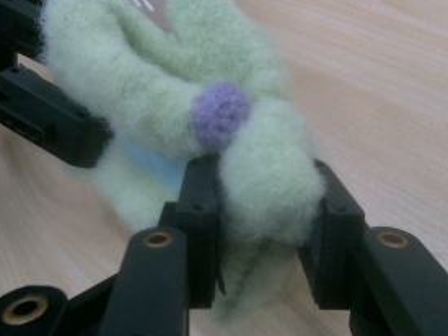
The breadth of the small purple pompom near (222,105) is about 1.3 centimetres.
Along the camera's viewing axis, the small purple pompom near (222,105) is 9.3 centimetres out.
